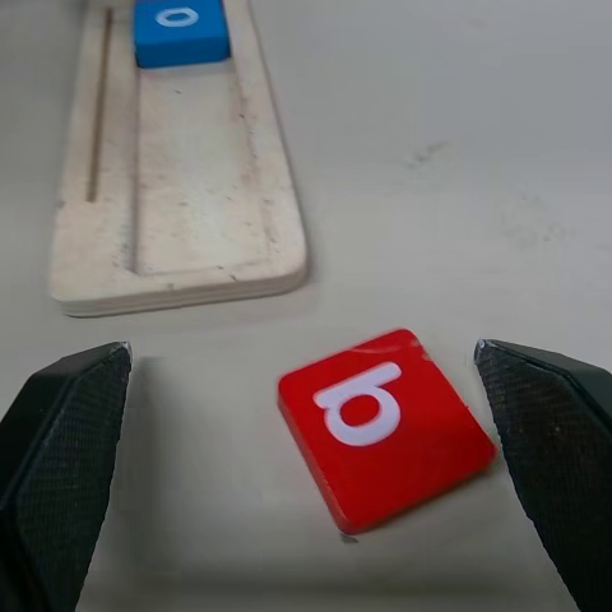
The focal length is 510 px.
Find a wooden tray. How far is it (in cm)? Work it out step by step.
Pixel: (225, 218)
Edge pixels: (65, 158), (287, 158)
Size in the image = 287 - 65 = 222 px
Real size ≈ 6.1 cm
Distance = focal length · real size / size in the image = 510 · 6.1 / 222 = 14.0 cm
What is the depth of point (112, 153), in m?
0.14
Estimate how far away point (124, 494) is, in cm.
9.5
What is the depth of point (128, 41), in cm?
17.4
